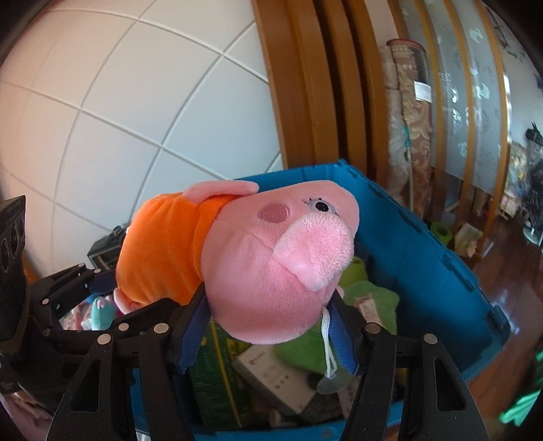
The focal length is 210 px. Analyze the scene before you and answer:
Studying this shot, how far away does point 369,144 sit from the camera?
769 millimetres

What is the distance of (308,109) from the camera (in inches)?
25.27

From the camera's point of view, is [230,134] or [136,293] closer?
[136,293]

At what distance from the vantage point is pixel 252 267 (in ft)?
0.315

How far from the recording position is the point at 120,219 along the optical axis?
723 millimetres

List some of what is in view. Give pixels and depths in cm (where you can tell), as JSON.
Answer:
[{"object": "white tiled wall", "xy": [135, 84], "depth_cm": 50.2}, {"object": "green soft toy", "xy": [366, 295]}, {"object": "blue bin", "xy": [424, 244], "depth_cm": 22.8}, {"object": "round clear tag", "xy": [327, 385]}, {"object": "grey box", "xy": [271, 373], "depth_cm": 21.7}]

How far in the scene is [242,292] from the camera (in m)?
0.096

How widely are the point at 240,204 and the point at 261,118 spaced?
73.0 cm

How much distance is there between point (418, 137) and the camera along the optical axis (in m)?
0.734

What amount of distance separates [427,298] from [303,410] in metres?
0.218

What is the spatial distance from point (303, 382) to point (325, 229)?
0.769ft

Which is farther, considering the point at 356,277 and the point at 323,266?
the point at 356,277

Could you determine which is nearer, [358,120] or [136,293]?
[136,293]

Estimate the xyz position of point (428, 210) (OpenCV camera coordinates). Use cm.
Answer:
(100.6, -13.4, 102.4)

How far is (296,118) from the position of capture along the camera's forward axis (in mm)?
650

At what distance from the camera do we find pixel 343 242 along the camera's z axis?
0.292 ft

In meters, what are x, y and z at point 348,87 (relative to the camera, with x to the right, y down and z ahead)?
(0.294, -0.530, 0.592)

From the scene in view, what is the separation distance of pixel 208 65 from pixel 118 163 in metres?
0.494
